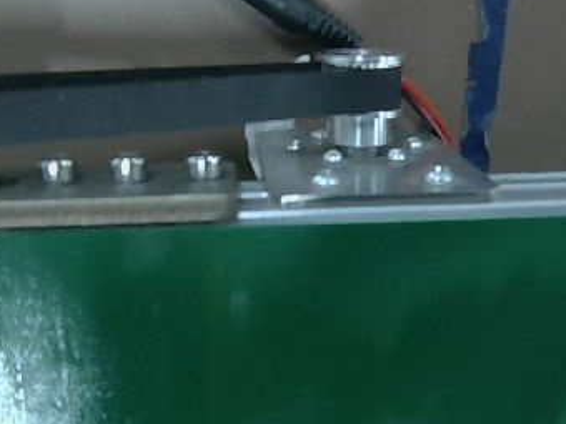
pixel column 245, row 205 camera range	156 millimetres.
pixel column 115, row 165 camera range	157 millimetres.
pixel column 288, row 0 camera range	206 millimetres.
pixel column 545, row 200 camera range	161 millimetres.
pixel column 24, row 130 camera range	151 millimetres.
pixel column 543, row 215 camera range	159 millimetres.
